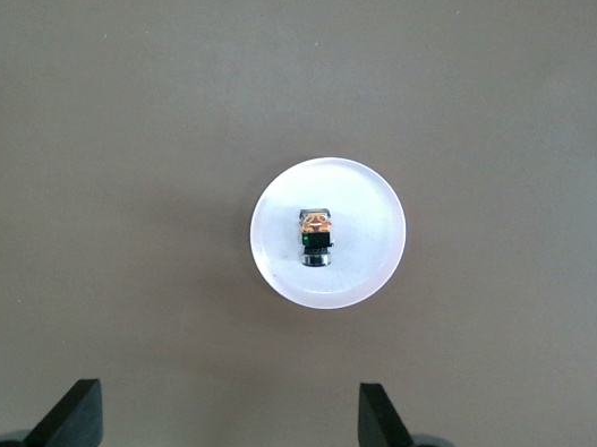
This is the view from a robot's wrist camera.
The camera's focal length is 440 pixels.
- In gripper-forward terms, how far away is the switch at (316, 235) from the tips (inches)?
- 13.8in
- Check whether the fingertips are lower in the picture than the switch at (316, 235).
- Yes
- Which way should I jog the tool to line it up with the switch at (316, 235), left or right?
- Right
